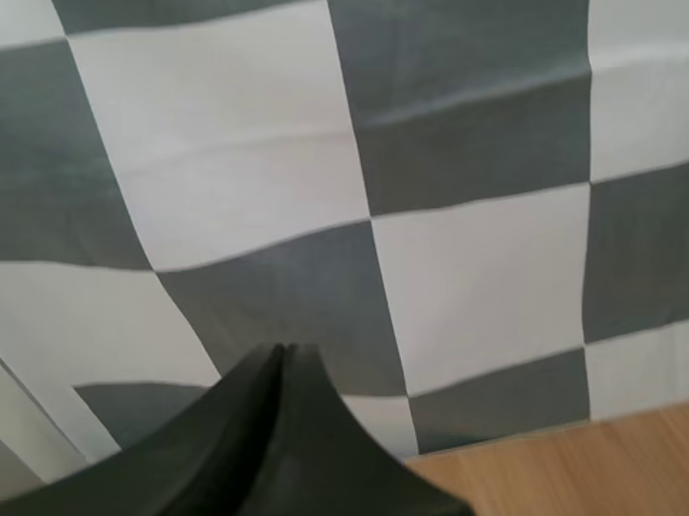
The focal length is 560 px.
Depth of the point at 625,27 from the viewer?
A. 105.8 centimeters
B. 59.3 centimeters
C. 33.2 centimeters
C. 33.2 centimeters
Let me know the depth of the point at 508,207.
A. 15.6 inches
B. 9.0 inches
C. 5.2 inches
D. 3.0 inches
A. 15.6 inches
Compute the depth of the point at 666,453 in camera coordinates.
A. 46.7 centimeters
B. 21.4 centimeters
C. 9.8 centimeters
A. 46.7 centimeters
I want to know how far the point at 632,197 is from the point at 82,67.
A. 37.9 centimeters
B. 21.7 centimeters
A. 37.9 centimeters
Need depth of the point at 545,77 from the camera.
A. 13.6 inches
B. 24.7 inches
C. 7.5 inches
A. 13.6 inches
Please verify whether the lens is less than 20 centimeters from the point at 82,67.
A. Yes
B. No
B. No
